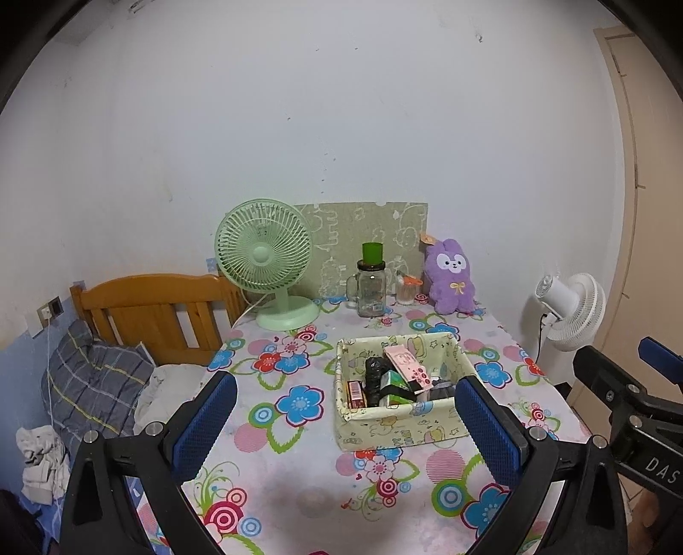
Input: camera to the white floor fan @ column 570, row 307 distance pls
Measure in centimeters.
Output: The white floor fan @ column 570, row 307 sits about 63.4cm away.
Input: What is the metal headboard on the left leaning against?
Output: The headboard on the left is wooden, not metal, and it stands by the wall.
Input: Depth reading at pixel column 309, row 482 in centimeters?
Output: I'd say 28.3cm.
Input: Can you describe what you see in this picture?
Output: A table with a flowered cloth holds a green fan, a glass jar, a purple plush toy and a fabric-lined basket of small items, with a bed to the left, a white fan to the right and gripper jaws in the foreground.
